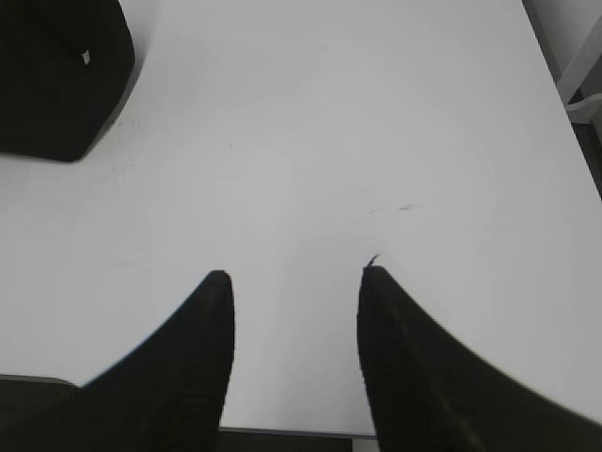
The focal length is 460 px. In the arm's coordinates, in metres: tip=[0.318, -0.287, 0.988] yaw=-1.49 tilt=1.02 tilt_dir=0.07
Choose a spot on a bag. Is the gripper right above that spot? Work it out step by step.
Bag: at (61, 74)
Going straight down, the gripper lands at: (290, 435)
Offset right in the image ≈ -0.186 m
Offset up in the image ≈ 0.263 m
Image right, in the arm's axes = (cos(yaw), sin(yaw)) = (cos(-1.49), sin(-1.49)) = (0.081, -0.997)
Image up, in the arm's axes = (-sin(yaw), cos(yaw)) = (0.997, 0.081)
Move = offset right * image right + offset up * image up = -0.186 * (0.081, -0.997) + 0.263 * (0.997, 0.081) = (0.247, 0.207) m
Goal = tip + move = (0.318, -0.287) + (0.247, 0.207) = (0.565, -0.080) m
Length of the move = sqrt(0.247^2 + 0.207^2) = 0.322 m
Lined up (within 0.02 m)? 0.322 >= 0.02, so no
